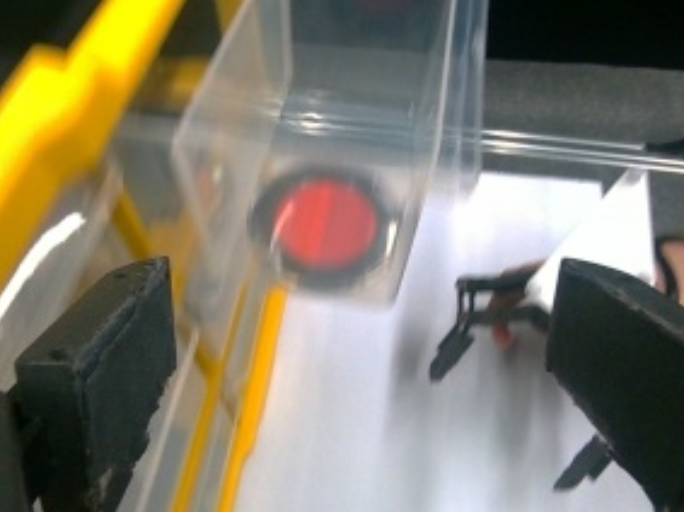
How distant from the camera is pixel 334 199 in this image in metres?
0.196

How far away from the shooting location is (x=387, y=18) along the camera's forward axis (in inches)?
8.40

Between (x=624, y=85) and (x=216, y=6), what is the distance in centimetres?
166.2

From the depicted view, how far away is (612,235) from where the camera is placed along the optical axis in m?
0.268

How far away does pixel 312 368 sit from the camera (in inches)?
15.94

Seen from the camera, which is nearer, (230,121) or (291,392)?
(230,121)

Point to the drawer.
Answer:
(349, 124)

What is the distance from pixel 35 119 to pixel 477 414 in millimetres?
354

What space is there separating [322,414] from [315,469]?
0.039 meters

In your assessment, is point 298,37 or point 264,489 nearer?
point 298,37

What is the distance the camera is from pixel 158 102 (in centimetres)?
17.0

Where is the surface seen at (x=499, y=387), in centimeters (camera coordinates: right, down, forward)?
(11.7, 9.9, 40.0)

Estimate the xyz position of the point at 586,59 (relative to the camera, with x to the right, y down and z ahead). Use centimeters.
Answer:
(59.1, -47.9, 129.6)

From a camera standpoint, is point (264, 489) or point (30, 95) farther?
point (264, 489)

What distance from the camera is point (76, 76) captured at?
0.124m

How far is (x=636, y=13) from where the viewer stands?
118.3 cm

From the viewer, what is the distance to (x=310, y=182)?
0.651ft
